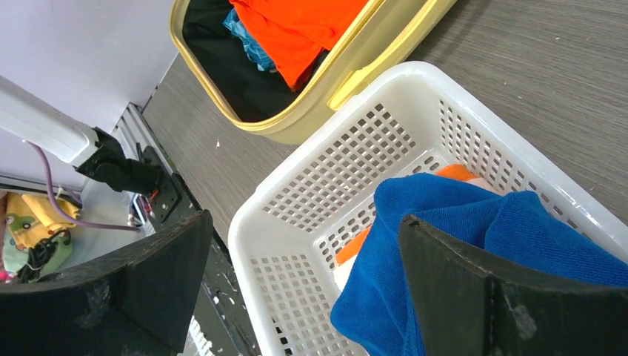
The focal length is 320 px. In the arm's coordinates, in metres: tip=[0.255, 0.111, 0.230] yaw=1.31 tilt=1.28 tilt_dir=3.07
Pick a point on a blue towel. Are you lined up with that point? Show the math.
Blue towel: pixel (506, 224)
Spot straight below the gripper: (423, 262)
Error right in the image ≈ 0.080 m
Error up in the image ≈ 0.005 m
Image right, in the arm's axes = (cos(yaw), sin(yaw)) = (cos(1.31), sin(1.31)) = (0.258, 0.966)
Image up, in the arm's axes = (-sin(yaw), cos(yaw)) = (-0.966, 0.258)
Move = error right × image right + error up × image up = 0.080 × (0.258, 0.966) + 0.005 × (-0.966, 0.258) = (0.016, 0.079) m
Target = tip + move = (0.255, 0.111) + (0.016, 0.079) = (0.271, 0.190) m
Distance to move = √(0.016² + 0.079²) = 0.081 m
Lined up (within 0.02 m)? 0.081 ≥ 0.02, so no
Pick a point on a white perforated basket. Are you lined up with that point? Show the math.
White perforated basket: pixel (415, 126)
Spot straight below the gripper: (423, 262)
Error right in the image ≈ 0.020 m (measured in the arm's xy plane; from this camera angle, the point appears left of the landing spot)
Error up in the image ≈ 0.125 m
Image right, in the arm's axes = (cos(yaw), sin(yaw)) = (cos(1.31), sin(1.31)) = (0.258, 0.966)
Image up, in the arm's axes = (-sin(yaw), cos(yaw)) = (-0.966, 0.258)
Move = error right × image right + error up × image up = 0.020 × (0.258, 0.966) + 0.125 × (-0.966, 0.258) = (-0.116, 0.052) m
Target = tip + move = (0.255, 0.111) + (-0.116, 0.052) = (0.139, 0.163) m
Distance to move = √((-0.116)² + 0.052²) = 0.127 m
Lined up (within 0.02 m)? 0.127 ≥ 0.02, so no
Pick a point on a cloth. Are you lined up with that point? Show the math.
Cloth: pixel (297, 29)
Spot straight below the gripper: (423, 262)
Error right in the image ≈ -0.111 m
Error up in the image ≈ 0.309 m
Image right, in the arm's axes = (cos(yaw), sin(yaw)) = (cos(1.31), sin(1.31)) = (0.258, 0.966)
Image up, in the arm's axes = (-sin(yaw), cos(yaw)) = (-0.966, 0.258)
Move = error right × image right + error up × image up = -0.111 × (0.258, 0.966) + 0.309 × (-0.966, 0.258) = (-0.327, -0.028) m
Target = tip + move = (0.255, 0.111) + (-0.327, -0.028) = (-0.072, 0.083) m
Distance to move = √((-0.327)² + (-0.028)²) = 0.328 m
Lined up (within 0.02 m)? 0.328 ≥ 0.02, so no
